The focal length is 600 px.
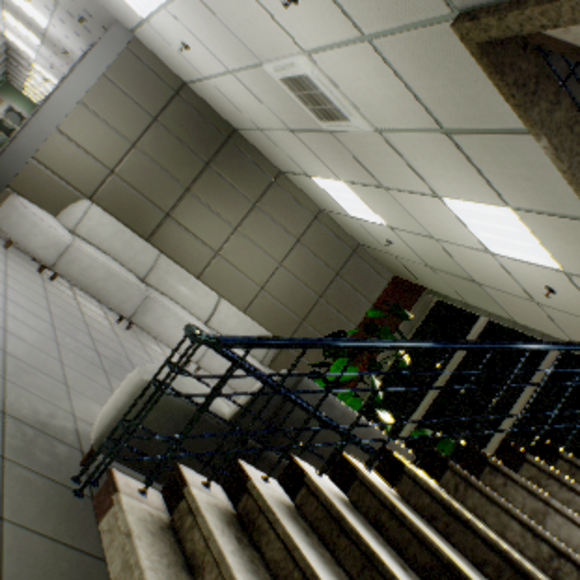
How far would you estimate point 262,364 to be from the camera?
995cm

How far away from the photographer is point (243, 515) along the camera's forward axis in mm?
3133

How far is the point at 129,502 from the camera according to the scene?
9.49ft

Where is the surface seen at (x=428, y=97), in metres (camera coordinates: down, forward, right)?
(-1.46, 4.38, 1.05)

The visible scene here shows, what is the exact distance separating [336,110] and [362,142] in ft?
1.90

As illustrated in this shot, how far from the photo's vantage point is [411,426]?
8818mm

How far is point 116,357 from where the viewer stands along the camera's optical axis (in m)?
6.37

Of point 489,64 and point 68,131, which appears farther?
point 68,131

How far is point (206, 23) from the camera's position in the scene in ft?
19.6

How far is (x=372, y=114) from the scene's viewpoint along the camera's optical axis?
531 centimetres

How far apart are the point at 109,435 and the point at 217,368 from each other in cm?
577

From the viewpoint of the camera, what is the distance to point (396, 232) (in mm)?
8249

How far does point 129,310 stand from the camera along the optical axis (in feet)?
26.9

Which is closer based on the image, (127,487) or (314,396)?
(127,487)

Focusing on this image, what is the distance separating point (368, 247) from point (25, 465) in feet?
26.1

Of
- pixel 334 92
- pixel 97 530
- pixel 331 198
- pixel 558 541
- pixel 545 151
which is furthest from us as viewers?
pixel 331 198

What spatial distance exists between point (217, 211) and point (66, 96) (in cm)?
267

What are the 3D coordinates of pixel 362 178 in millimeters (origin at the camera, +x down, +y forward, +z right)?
(-1370, 7106, 889)

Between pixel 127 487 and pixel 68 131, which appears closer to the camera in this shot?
pixel 127 487

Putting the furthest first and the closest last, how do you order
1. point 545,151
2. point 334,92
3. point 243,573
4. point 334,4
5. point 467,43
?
point 334,92 → point 334,4 → point 545,151 → point 467,43 → point 243,573

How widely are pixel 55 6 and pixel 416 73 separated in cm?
806

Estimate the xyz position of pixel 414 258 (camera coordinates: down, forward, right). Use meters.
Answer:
(-0.50, 8.85, 1.88)

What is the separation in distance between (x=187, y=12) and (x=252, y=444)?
14.9 ft
